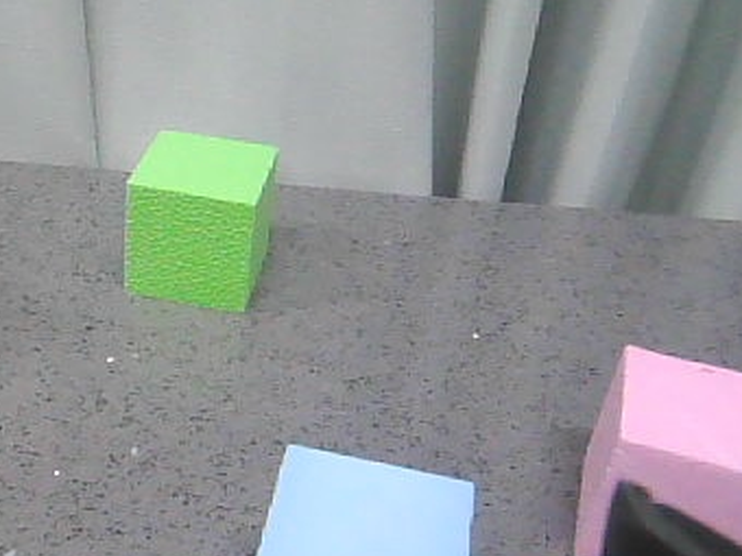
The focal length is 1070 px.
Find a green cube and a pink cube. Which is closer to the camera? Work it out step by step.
Green cube: pixel (199, 201), depth ≈ 48.3 cm
Pink cube: pixel (710, 437), depth ≈ 36.8 cm
Depths: 36.8 < 48.3
Closer to the camera: pink cube
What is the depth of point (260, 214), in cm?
49.8
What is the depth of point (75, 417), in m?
0.444
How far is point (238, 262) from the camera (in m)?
0.498
